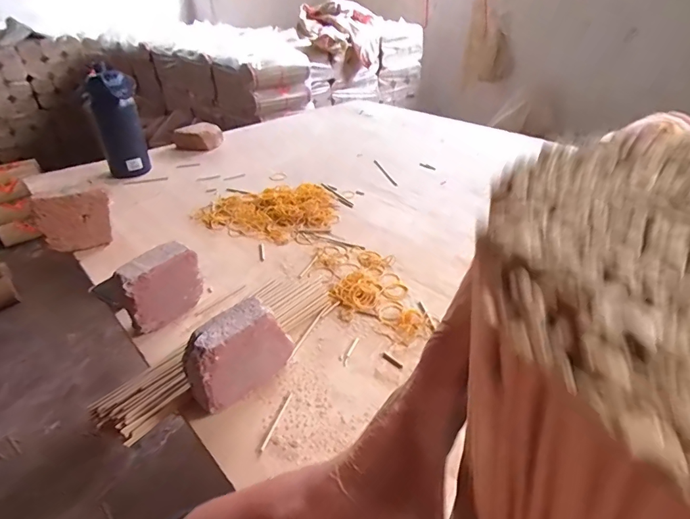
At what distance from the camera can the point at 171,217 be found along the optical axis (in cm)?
88.9

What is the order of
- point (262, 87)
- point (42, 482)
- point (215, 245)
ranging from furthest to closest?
point (262, 87)
point (42, 482)
point (215, 245)

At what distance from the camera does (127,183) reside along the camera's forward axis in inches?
40.32

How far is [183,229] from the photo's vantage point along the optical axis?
0.836 m

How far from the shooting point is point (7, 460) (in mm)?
1210

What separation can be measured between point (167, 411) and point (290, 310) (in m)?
0.214

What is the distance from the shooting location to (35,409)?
1364 mm

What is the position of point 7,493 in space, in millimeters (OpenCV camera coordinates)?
(-931, 642, 1141)

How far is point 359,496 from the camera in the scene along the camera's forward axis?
0.164 m

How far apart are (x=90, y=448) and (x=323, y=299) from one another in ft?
3.468

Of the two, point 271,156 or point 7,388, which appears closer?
point 271,156

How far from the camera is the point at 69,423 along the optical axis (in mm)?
1333

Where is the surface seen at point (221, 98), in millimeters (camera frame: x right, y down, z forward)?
(-690, -891, 2297)

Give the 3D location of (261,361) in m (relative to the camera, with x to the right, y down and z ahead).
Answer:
(-0.100, 0.122, 0.497)

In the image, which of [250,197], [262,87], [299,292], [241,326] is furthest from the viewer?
[262,87]

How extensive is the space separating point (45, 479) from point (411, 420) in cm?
144.0

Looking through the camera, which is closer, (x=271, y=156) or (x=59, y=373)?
(x=271, y=156)

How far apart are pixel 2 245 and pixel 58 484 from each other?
154.8 centimetres

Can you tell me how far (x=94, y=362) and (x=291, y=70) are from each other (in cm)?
155.0

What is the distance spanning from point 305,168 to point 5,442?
4.007 feet

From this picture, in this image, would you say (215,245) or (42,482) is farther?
(42,482)

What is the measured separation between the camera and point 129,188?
102.5 centimetres

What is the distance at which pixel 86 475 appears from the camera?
1198 mm
